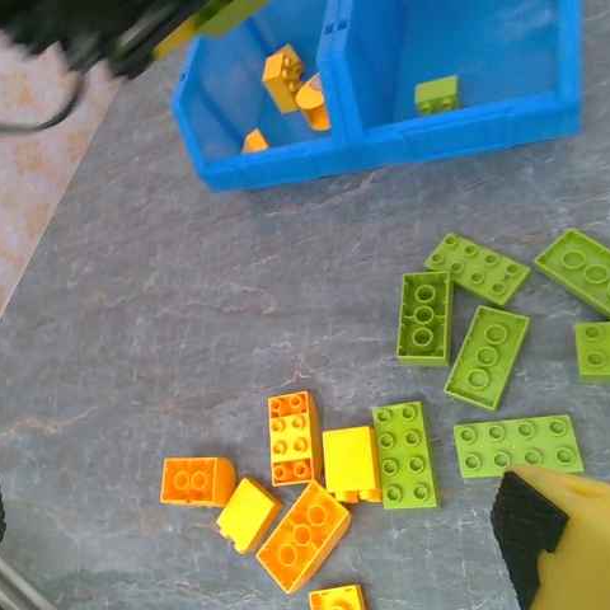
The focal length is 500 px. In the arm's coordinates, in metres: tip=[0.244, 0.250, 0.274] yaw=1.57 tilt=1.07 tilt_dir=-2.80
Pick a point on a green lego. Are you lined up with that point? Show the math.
Green lego: at (402, 451)
Spot straight below the gripper: (476, 551)
Offset right in the image ~ -0.028 m
Offset up in the image ~ 0.056 m
Image right, in the arm's axes = (cos(yaw), sin(yaw)) = (cos(1.57), sin(1.57)) = (0.001, 1.000)
Image up, in the arm's axes = (-sin(yaw), cos(yaw)) = (-1.000, 0.001)
Move = offset right * image right + offset up * image up = -0.028 * (0.001, 1.000) + 0.056 * (-1.000, 0.001) = (-0.056, -0.028) m
New position = tip + move = (0.244, 0.250) + (-0.056, -0.028) = (0.188, 0.222) m
Length of the move = sqrt((-0.056)**2 + (-0.028)**2) = 0.063 m
Lined up (within 0.02 m)? 0.063 >= 0.02, so no
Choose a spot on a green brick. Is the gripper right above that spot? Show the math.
Green brick: at (603, 278)
Spot straight below the gripper: (476, 551)
Offset right in the image ~ 0.107 m
Offset up in the image ~ 0.145 m
Image right, in the arm's axes = (cos(yaw), sin(yaw)) = (cos(1.57), sin(1.57)) = (0.001, 1.000)
Image up, in the arm's axes = (-sin(yaw), cos(yaw)) = (-1.000, 0.001)
Move = offset right * image right + offset up * image up = 0.107 * (0.001, 1.000) + 0.145 * (-1.000, 0.001) = (-0.145, 0.107) m
New position = tip + move = (0.244, 0.250) + (-0.145, 0.107) = (0.099, 0.357) m
Length of the move = sqrt((-0.145)**2 + 0.107**2) = 0.180 m
Lined up (within 0.02 m)? 0.180 >= 0.02, so no
